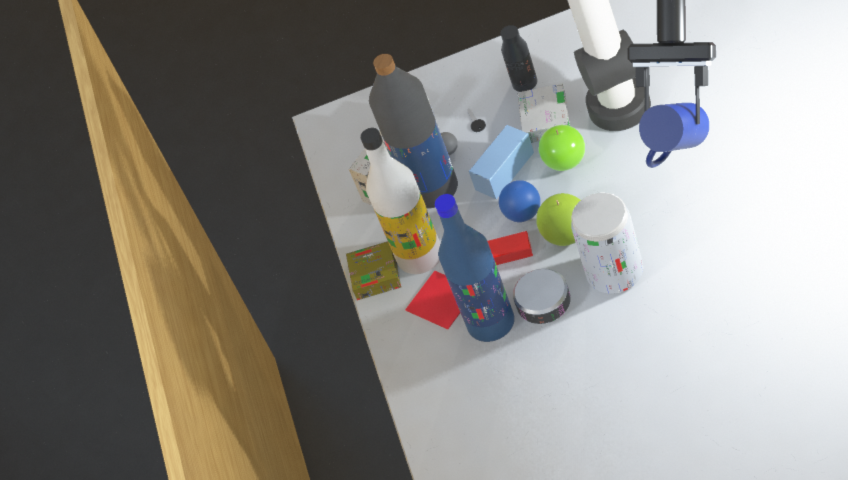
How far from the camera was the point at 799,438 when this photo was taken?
8.780 ft

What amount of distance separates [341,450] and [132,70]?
4.007 ft

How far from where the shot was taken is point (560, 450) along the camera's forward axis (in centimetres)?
276.0

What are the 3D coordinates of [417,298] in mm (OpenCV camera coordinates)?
(-10, 92, 2986)

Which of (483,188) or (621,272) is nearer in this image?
(621,272)

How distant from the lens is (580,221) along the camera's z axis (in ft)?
9.229

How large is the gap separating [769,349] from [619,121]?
49.6 centimetres

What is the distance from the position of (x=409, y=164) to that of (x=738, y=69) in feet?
1.872

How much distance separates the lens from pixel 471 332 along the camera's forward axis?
290.6 cm

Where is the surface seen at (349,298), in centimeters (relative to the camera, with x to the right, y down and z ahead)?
(-15.0, 11.8, 383.2)

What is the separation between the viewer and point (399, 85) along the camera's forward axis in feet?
9.510

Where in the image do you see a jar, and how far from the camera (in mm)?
(607, 243), 2800 mm

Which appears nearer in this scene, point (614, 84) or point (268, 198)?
point (614, 84)

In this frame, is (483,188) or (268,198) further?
(268,198)

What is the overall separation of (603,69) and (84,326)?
1.450 metres

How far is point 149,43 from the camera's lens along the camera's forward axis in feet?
14.536

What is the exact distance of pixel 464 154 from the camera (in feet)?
10.322

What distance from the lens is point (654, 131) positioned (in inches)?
105.91
